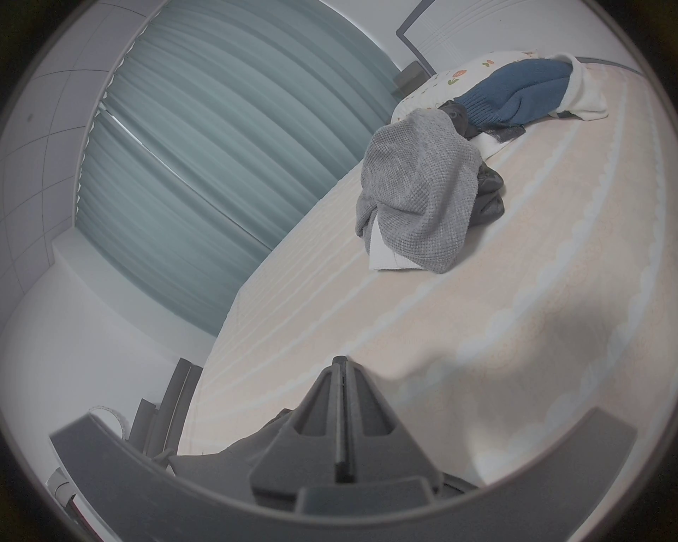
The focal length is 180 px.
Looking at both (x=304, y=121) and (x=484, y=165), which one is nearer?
(x=484, y=165)

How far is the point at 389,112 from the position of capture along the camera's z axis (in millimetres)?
1123

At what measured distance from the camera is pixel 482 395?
89mm

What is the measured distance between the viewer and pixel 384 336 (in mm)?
183

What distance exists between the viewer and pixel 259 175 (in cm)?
123.3

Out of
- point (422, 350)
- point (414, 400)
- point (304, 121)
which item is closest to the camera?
point (414, 400)

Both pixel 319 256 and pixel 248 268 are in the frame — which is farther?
pixel 248 268

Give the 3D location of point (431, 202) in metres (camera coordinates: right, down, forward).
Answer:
(0.080, -0.059, 0.141)

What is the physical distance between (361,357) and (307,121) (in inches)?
58.38

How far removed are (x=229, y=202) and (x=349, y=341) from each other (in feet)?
5.15

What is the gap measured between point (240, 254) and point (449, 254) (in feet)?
5.76

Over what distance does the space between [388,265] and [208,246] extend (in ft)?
6.05

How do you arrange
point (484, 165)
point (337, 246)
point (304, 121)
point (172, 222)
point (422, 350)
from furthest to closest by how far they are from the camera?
point (172, 222), point (304, 121), point (337, 246), point (484, 165), point (422, 350)

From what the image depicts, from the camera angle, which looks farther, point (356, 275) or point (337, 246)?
point (337, 246)

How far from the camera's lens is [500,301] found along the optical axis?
4.58 inches

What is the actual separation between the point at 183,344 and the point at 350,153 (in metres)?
2.70

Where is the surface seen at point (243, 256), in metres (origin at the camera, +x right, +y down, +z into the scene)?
(-0.891, -0.136, 1.595)

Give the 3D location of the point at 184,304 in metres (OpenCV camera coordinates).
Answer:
(-1.806, 0.392, 1.734)

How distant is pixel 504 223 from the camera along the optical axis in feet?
0.48

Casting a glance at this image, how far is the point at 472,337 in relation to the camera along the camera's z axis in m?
0.12

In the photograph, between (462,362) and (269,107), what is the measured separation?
1.61m

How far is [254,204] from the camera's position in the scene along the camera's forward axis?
4.418 ft

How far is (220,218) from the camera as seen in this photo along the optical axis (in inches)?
54.34
